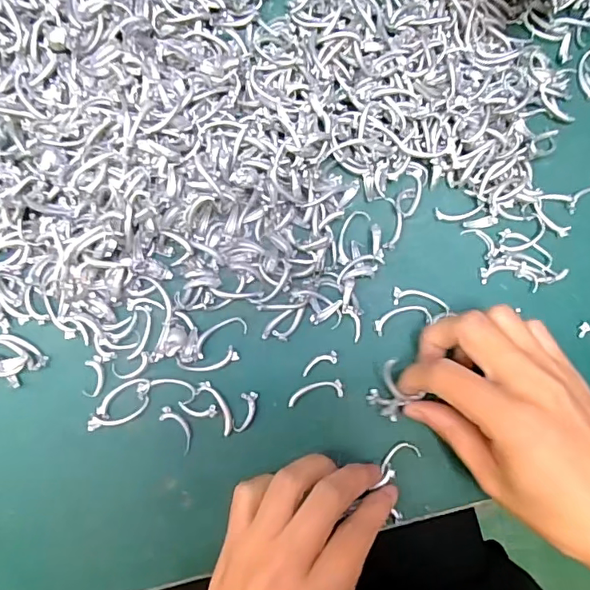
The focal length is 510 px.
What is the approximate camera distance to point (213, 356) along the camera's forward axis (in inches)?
10.79

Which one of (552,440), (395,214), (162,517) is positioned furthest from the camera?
(395,214)

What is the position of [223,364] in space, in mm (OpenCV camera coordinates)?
(-38, 37, 274)

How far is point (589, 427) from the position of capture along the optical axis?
0.22 m

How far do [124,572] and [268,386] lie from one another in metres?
0.12

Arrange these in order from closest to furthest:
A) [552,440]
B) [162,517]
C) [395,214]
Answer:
[552,440] < [162,517] < [395,214]

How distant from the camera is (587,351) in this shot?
0.28 metres

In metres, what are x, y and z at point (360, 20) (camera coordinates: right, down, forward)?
(0.039, -0.162, 0.303)

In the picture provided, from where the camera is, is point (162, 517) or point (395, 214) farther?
point (395, 214)

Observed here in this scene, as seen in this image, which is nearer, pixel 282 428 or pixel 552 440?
pixel 552 440

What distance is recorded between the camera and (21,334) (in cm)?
27.1

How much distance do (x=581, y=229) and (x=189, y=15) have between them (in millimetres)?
255

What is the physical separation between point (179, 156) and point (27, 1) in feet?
0.41

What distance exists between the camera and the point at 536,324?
0.25m

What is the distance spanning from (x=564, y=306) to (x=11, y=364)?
0.988 ft

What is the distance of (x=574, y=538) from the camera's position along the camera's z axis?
21.6cm

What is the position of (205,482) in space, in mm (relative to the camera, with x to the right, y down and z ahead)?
(-47, 97, 266)

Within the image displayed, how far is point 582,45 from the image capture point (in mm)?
316

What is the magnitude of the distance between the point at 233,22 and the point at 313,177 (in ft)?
0.35

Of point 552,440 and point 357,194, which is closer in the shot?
point 552,440

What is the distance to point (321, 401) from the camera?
272 mm

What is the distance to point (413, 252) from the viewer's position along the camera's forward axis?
0.949 ft

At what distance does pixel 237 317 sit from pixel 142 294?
0.05 meters
